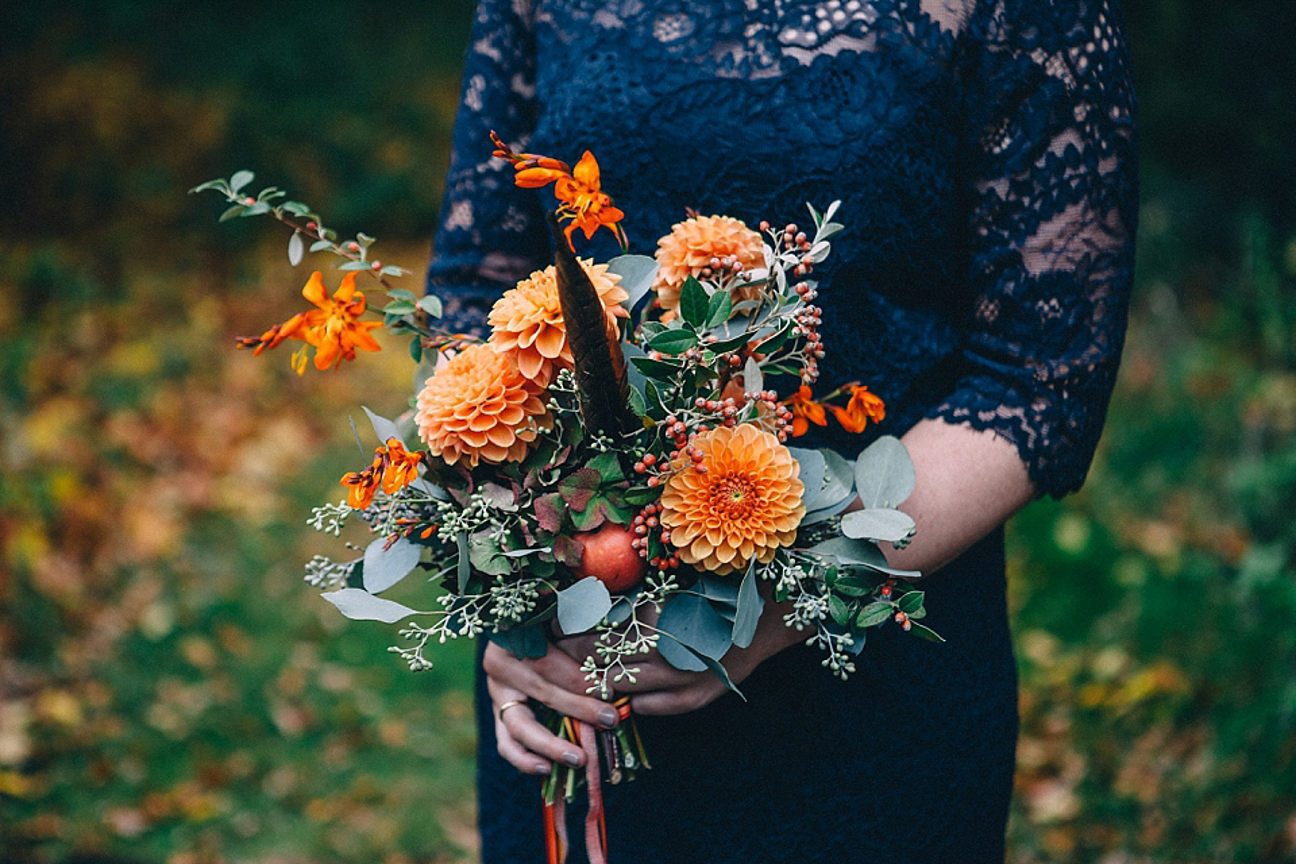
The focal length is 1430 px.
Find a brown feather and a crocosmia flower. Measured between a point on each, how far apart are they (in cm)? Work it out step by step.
Brown feather: pixel (593, 346), depth ≈ 74.3 cm
Crocosmia flower: pixel (324, 324), depth ≈ 80.4 cm
Gap across the image ≈ 15.4 cm
Depth gap = 80.4 − 74.3 = 6.1 cm
Distance = √(gap across the image² + depth gap²) = √(15.4² + 6.1²) = 16.6 cm
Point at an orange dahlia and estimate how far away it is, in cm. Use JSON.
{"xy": [733, 500], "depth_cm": 77.2}
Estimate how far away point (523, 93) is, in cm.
104.5
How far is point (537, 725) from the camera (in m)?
0.88
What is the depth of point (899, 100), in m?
0.89
